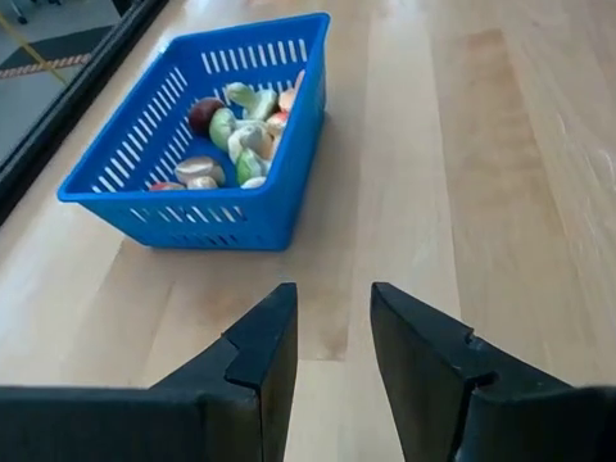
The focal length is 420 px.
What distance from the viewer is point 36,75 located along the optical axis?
8.828 feet

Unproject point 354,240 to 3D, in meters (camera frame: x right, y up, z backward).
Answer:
(0.023, -0.005, -0.210)

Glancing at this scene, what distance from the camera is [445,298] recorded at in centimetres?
17.9

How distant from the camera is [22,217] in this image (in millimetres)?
290

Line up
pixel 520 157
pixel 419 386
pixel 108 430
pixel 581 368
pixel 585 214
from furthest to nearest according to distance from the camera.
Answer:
pixel 520 157 > pixel 585 214 > pixel 581 368 > pixel 419 386 > pixel 108 430

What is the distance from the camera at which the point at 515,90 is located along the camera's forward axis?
254mm

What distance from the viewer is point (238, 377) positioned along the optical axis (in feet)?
0.196

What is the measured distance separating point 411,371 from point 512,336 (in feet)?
0.336

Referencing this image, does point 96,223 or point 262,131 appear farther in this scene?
point 96,223

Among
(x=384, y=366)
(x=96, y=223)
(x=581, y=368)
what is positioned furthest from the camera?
(x=96, y=223)

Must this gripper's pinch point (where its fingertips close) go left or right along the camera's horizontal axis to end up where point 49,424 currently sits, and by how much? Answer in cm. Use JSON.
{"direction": "left", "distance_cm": 3.0}

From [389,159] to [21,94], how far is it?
3070mm

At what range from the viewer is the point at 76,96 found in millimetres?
368

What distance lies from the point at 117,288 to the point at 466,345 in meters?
0.205

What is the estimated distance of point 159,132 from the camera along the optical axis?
0.260 meters

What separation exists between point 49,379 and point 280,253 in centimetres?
12.9

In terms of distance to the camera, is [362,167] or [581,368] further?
[362,167]

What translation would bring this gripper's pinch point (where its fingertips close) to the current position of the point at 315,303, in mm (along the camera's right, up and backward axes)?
(-5, -13, -82)

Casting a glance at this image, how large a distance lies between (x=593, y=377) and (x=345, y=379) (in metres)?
0.088

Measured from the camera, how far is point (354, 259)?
0.664 feet

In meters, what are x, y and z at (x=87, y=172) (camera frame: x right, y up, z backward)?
(-0.113, 0.030, -0.210)

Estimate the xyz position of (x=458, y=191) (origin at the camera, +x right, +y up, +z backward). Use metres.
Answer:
(0.077, 0.020, -0.214)

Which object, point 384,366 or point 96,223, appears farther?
point 96,223

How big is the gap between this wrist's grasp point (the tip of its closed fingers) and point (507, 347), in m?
0.089

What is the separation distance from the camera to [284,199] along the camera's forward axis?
19.4 cm

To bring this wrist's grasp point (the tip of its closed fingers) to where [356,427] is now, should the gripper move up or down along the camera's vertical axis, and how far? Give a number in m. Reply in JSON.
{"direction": "down", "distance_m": 0.053}

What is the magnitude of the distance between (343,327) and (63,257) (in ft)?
0.603
